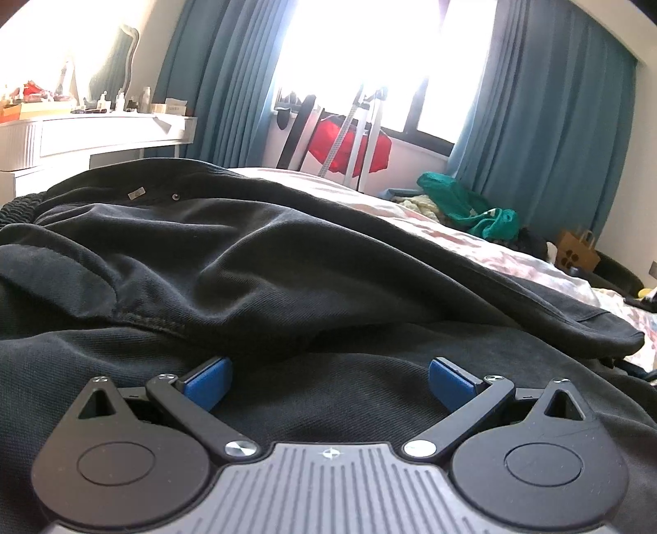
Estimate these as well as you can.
In this image, the depth of the surface at column 374, row 158 is roughly 4.3 feet.
In this image, the depth of the surface at column 483, row 185 is roughly 5.1 feet.
In this image, the depth of the surface at column 551, row 231 is roughly 5.2 feet.
In this image, the depth of the surface at column 270, row 42 is roughly 4.3 feet.
In this image, the depth of the surface at column 511, row 259 is roughly 1.9 feet.
In this image, the depth of the surface at column 538, row 222 is roughly 5.2 feet.
The straight-line distance between the surface at column 579, row 180 and the surface at column 483, row 185 is 2.5 feet.
